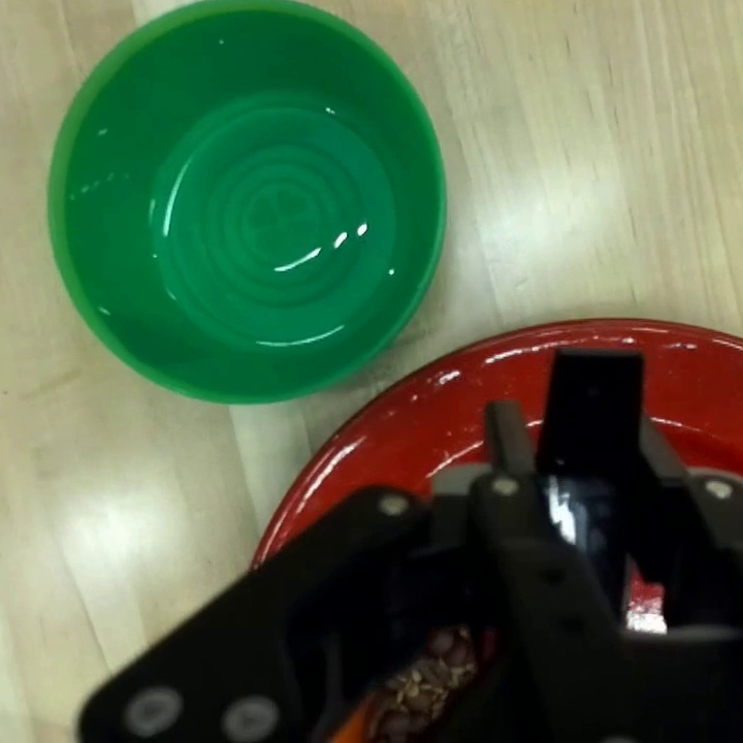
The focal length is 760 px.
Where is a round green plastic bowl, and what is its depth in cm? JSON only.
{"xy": [248, 192], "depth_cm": 27.0}
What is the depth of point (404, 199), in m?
0.256
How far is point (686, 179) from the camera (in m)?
0.272
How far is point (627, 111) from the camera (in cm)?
27.3
